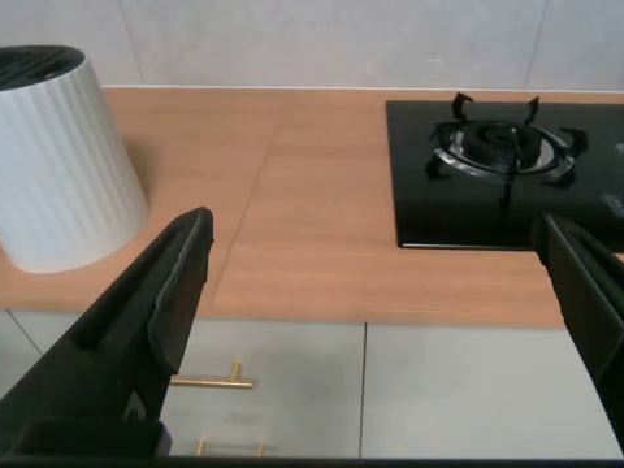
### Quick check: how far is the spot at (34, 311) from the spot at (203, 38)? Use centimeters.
61.8 centimeters

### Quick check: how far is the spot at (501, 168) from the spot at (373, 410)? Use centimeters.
39.1 centimeters

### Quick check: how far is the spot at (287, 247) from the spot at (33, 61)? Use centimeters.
30.8 centimeters

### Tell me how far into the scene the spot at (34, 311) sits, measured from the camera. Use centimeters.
It's 45.3 centimeters away.

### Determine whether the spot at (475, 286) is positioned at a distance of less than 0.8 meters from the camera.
yes

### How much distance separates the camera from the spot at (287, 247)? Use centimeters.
49.9 centimeters.

